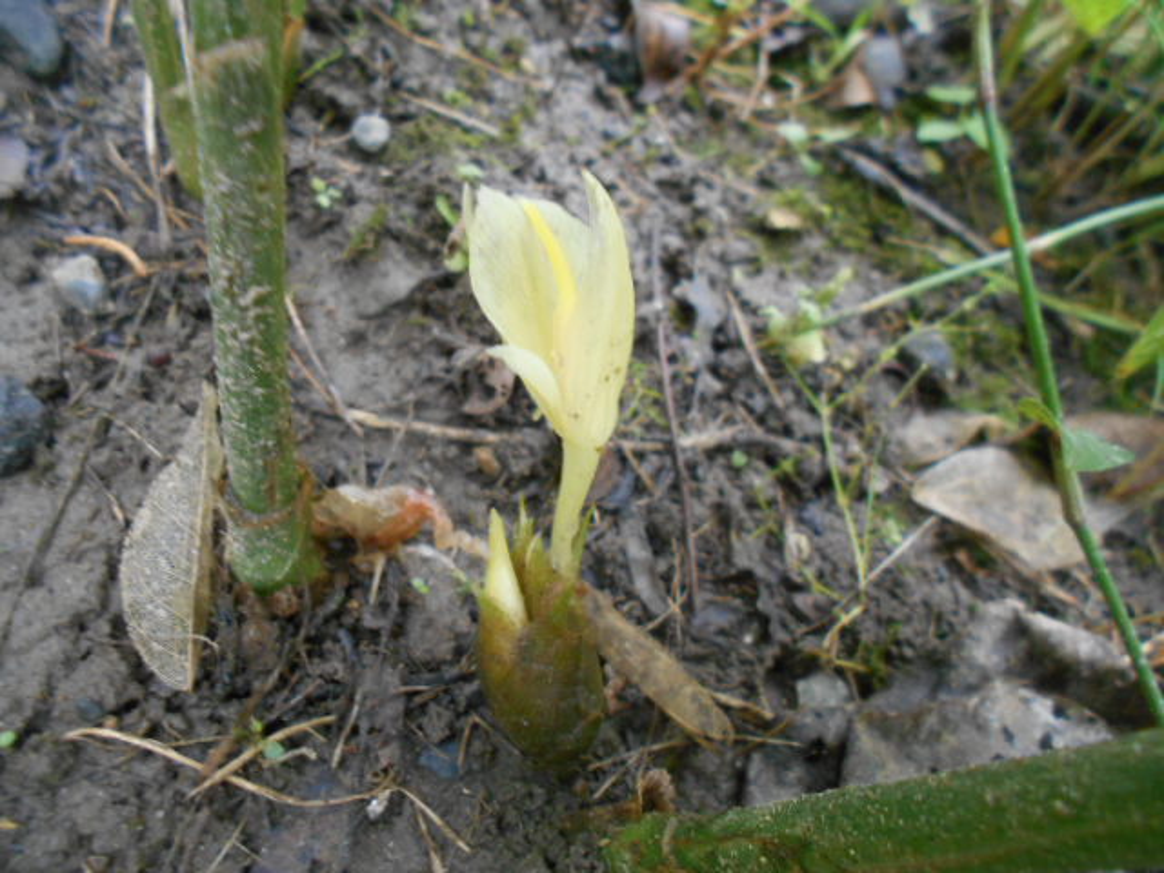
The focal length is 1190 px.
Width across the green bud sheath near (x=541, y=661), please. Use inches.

0.8

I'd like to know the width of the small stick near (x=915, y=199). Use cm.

0.5

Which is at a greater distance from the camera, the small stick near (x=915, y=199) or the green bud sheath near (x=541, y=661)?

small stick

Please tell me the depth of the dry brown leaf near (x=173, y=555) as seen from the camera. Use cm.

19.7

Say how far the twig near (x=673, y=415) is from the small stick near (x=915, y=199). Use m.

0.110

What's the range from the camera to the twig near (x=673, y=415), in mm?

256

